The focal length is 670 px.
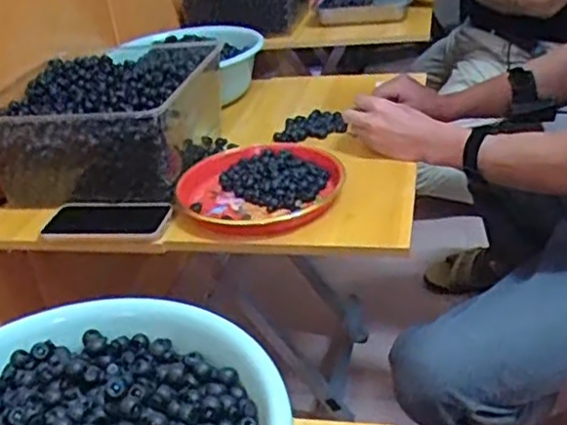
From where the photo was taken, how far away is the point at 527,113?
105.5 centimetres

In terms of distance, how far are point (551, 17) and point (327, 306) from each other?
807mm

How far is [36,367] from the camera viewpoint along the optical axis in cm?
53.0

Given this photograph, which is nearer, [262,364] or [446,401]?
[262,364]

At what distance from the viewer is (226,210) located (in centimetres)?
87.0

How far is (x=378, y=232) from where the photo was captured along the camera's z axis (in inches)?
31.46

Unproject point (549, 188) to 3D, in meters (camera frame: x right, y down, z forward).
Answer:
(0.328, -0.029, 0.828)

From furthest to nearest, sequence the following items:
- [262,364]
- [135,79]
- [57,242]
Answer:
[135,79] → [57,242] → [262,364]

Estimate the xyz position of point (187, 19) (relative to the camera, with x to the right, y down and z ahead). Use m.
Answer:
(-0.220, -0.444, 1.531)

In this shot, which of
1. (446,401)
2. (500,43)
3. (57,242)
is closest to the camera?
(446,401)

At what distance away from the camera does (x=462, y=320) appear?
0.819m

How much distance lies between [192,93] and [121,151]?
0.605ft

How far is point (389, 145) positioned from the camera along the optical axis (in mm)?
946

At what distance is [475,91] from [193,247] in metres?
0.524

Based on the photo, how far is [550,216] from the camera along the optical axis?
1.115 m

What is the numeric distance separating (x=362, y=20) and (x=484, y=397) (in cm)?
94.9

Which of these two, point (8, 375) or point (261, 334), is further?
point (261, 334)

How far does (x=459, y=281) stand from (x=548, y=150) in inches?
30.39

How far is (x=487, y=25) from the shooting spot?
155.2 centimetres

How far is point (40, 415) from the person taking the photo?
0.459m

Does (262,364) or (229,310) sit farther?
(229,310)

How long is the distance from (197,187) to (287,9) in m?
0.724

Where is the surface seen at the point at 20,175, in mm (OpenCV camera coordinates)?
(-357, -50, 896)
